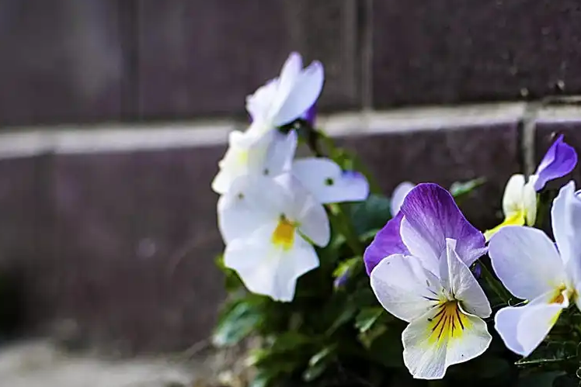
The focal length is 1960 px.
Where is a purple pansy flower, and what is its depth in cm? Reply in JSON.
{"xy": [426, 230], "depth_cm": 54.0}
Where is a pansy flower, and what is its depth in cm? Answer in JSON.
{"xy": [432, 282], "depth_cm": 53.8}
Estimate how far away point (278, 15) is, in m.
0.71
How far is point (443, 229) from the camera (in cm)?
54.0
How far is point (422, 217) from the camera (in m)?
0.54
